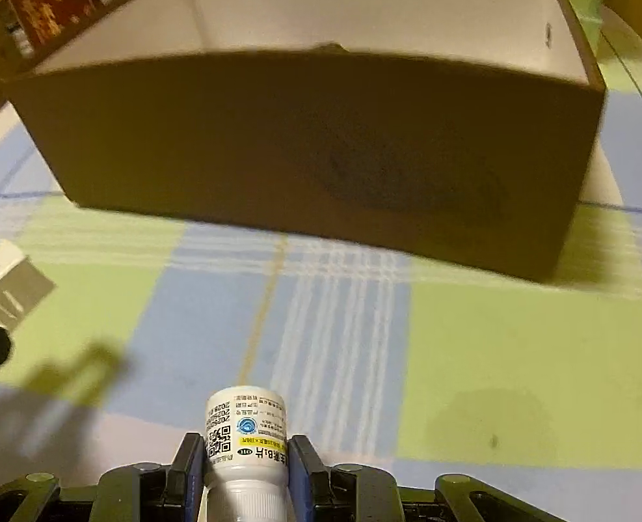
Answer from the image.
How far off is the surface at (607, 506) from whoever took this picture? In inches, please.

It's 6.3 inches away.

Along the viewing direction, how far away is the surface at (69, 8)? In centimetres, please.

About 48.3 centimetres from the camera.

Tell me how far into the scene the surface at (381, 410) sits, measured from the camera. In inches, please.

Somewhere near 8.1 inches.

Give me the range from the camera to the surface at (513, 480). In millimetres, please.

Roughly 176 millimetres from the viewpoint.

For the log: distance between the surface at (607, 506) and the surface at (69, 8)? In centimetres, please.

I'd say 67.5 centimetres.

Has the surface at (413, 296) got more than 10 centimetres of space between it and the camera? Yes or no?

yes

